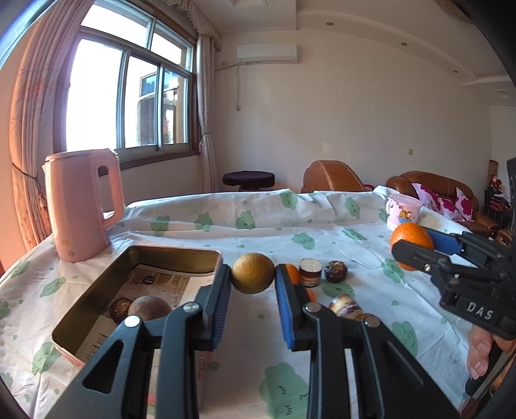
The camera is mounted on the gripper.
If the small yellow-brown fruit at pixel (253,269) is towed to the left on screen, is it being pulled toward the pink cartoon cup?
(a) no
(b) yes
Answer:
(a) no
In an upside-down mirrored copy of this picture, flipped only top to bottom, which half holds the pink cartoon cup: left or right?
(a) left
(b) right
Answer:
(b) right
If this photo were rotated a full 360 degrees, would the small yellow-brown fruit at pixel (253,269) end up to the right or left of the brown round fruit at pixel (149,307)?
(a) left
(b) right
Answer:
(b) right
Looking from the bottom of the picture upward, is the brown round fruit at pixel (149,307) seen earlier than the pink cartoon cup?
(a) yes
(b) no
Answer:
(a) yes
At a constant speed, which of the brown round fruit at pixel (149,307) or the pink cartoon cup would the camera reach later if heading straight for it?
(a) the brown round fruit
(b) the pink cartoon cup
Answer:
(b) the pink cartoon cup
